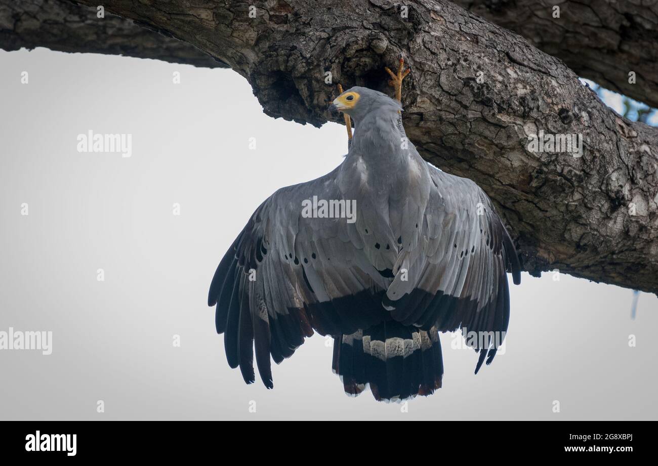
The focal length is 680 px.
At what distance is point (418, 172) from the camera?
12.2 feet

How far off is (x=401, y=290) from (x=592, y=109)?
1.90 metres

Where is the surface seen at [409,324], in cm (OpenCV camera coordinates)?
(47, 54, 398)

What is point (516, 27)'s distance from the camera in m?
5.71

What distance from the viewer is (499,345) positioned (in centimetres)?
445

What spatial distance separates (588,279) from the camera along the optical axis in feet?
17.5

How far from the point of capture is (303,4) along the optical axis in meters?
4.14

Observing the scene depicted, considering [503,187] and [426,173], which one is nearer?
[426,173]

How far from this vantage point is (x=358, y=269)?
13.3ft

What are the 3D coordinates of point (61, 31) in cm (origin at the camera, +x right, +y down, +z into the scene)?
(-210, -158, 536)

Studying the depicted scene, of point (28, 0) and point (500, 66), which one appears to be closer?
point (500, 66)

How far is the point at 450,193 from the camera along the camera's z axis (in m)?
3.96

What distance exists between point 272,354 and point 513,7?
345 centimetres

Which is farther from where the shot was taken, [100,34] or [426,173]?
[100,34]

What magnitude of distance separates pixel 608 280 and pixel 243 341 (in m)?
2.89

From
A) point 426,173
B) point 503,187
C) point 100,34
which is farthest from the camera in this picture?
point 100,34

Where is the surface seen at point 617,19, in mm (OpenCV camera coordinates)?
(2241, -1660, 5301)

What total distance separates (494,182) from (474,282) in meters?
0.68

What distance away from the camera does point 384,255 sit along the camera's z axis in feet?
12.8

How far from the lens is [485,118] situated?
4195mm

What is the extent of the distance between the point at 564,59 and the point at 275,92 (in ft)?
9.38

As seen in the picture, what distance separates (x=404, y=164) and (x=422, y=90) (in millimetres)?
668

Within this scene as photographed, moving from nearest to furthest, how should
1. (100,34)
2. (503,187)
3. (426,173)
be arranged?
1. (426,173)
2. (503,187)
3. (100,34)
